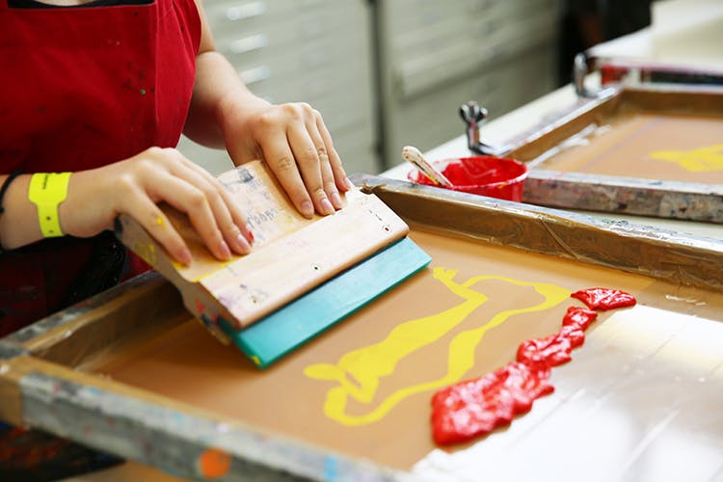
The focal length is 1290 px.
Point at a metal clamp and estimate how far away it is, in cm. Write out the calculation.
Location: (473, 127)
Opposite edges: (467, 103), (486, 154)
Span in pixels = sqrt((486 - 467)**2 + (154 - 103)**2) = 54 px
Physical span ~ 7.2 cm
Depth = focal length * physical span / span in pixels = 1290 * 7.2 / 54 = 172.0 cm
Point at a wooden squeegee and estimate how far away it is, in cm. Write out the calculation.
Location: (284, 265)
Opposite edges: (134, 251), (423, 254)
Span in pixels = sqrt((423 - 134)**2 + (254 - 251)**2) = 289 px
Physical span ~ 27.2 cm
Depth = focal length * physical span / span in pixels = 1290 * 27.2 / 289 = 121.4 cm
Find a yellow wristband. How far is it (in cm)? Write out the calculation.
Location: (48, 200)
Opposite edges: (48, 173), (48, 237)
Span in pixels = 237 - 173 = 64 px
Physical span ~ 5.7 cm
Depth = focal length * physical span / span in pixels = 1290 * 5.7 / 64 = 114.9 cm
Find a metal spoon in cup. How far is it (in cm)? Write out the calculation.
Location: (424, 166)
Opposite edges: (404, 147), (450, 187)
Span in pixels = sqrt((450 - 404)**2 + (187 - 147)**2) = 61 px
Physical span ~ 6.8 cm
Depth = focal length * physical span / span in pixels = 1290 * 6.8 / 61 = 143.8 cm
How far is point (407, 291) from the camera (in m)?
1.28
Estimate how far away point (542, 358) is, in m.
1.16
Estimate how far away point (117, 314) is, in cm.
117.8
